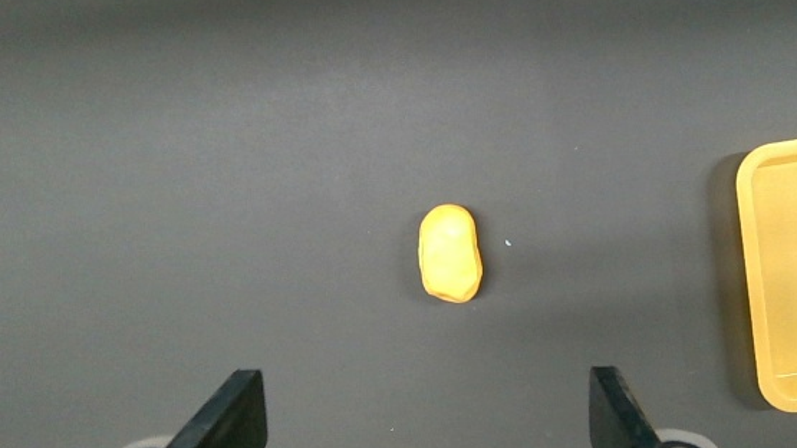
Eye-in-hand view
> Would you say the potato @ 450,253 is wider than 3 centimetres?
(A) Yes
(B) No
(A) Yes
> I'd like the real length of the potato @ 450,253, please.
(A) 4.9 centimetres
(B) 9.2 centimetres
(B) 9.2 centimetres
